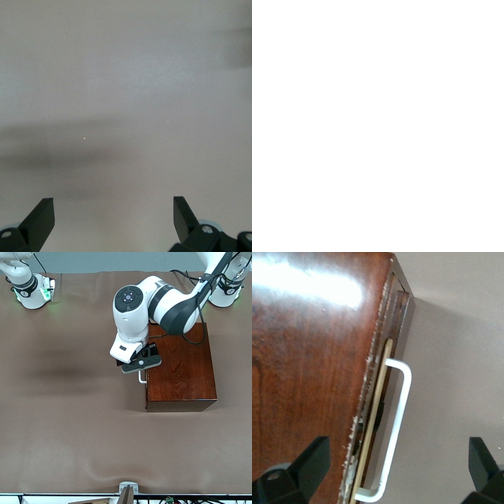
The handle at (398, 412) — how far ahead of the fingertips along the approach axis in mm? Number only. 92
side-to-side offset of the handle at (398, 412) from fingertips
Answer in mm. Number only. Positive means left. 7
